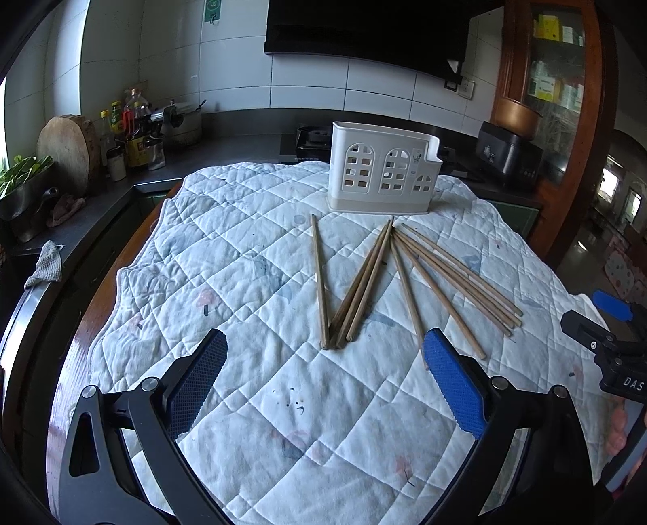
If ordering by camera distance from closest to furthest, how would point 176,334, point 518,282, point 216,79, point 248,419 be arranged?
point 248,419 < point 176,334 < point 518,282 < point 216,79

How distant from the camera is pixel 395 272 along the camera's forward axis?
11.98 inches

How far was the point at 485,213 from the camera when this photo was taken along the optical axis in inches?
18.98

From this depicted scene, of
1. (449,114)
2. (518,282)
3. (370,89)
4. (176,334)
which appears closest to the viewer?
(176,334)

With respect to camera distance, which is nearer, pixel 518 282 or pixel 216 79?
pixel 518 282

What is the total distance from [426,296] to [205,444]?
0.270 m

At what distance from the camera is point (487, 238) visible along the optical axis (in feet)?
1.318

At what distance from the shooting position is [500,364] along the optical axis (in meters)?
0.203

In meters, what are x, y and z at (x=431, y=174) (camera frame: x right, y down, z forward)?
(0.183, -0.152, 0.390)

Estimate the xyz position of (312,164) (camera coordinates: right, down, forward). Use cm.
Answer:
(-3.4, -23.9, 58.1)

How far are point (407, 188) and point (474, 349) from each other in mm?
284

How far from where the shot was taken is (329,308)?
25.2 centimetres

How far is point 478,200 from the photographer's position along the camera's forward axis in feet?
1.779

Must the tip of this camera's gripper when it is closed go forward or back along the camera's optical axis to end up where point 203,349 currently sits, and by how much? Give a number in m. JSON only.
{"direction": "back", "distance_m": 0.044}

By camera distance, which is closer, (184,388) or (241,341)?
(184,388)

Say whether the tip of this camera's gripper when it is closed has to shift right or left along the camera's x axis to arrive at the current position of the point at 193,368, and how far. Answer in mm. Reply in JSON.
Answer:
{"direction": "left", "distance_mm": 48}

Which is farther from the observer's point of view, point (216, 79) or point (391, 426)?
point (216, 79)

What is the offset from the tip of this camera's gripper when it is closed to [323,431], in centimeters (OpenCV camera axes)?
(-0.2, 9.4, 2.5)

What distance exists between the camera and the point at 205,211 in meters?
0.388

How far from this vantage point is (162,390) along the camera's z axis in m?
0.061

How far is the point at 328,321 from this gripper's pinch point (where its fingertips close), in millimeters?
111

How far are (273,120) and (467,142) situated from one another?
101.1cm

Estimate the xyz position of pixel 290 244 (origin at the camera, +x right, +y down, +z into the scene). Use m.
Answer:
(-0.047, -0.023, 0.331)

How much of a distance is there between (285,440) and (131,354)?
0.166 metres

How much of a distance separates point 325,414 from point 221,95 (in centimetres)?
117.3

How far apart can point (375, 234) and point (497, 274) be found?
207mm

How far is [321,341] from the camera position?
219 millimetres
